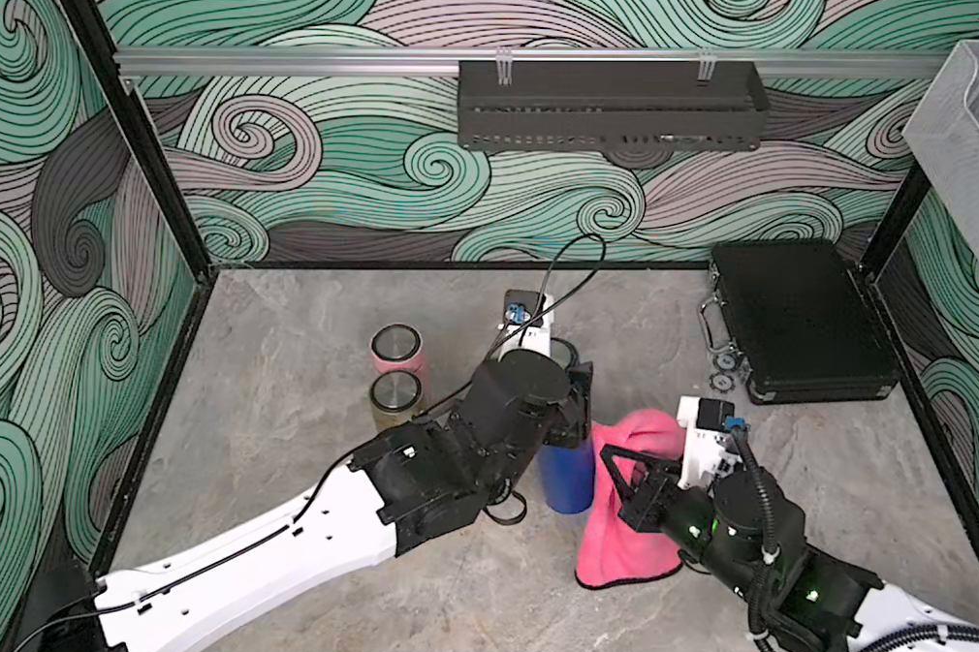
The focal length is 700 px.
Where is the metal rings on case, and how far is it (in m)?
(719, 330), 1.148 m
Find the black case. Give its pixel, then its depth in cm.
(797, 346), 107.0 cm
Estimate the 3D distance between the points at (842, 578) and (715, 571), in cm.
10.4
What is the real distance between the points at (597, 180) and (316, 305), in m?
0.514
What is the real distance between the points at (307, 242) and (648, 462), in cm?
78.2
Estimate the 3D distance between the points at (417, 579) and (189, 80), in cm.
76.6
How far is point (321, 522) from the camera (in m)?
0.473
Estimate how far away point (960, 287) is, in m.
1.053
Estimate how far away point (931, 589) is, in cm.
87.5
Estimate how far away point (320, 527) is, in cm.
47.1
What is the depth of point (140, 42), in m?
0.967
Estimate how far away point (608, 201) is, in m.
1.193
